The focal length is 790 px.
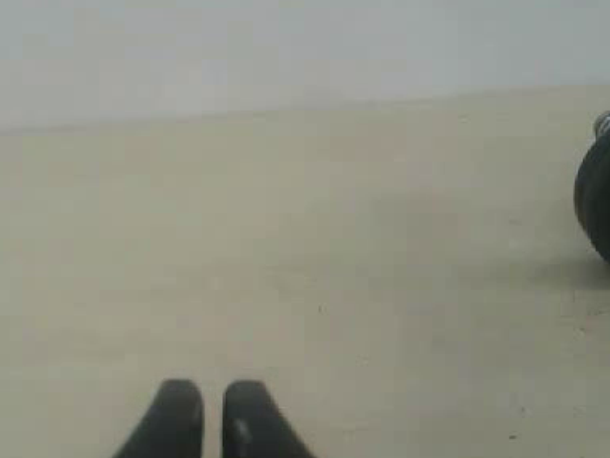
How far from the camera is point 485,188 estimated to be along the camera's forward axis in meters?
0.55

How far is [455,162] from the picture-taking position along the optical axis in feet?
1.93

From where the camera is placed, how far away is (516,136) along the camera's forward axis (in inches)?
24.38

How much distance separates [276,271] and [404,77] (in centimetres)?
27.8

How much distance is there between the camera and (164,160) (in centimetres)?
61.1

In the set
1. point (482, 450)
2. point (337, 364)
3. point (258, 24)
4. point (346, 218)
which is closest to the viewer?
point (482, 450)

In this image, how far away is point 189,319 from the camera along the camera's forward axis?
434mm

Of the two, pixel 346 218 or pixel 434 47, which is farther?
pixel 434 47

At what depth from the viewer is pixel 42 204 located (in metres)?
0.56

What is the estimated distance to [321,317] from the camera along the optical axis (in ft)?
1.41

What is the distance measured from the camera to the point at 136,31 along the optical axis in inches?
25.07

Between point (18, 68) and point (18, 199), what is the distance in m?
0.14

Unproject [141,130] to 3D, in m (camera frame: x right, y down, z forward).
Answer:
(-0.139, -0.084, 0.666)

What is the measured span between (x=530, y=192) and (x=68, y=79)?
0.38 m

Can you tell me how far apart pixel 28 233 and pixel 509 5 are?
0.42 meters

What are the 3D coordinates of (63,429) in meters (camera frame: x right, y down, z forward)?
(-0.114, 0.095, 0.361)

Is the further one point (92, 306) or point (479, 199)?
point (479, 199)

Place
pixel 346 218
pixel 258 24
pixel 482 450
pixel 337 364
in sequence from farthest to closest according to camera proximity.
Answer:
pixel 258 24
pixel 346 218
pixel 337 364
pixel 482 450

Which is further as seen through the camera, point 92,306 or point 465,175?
point 465,175

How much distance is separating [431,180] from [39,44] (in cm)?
33.3

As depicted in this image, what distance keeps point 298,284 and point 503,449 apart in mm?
156

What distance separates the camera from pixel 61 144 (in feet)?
2.12

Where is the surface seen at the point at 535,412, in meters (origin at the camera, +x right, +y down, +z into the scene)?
(0.103, 0.083, 0.367)
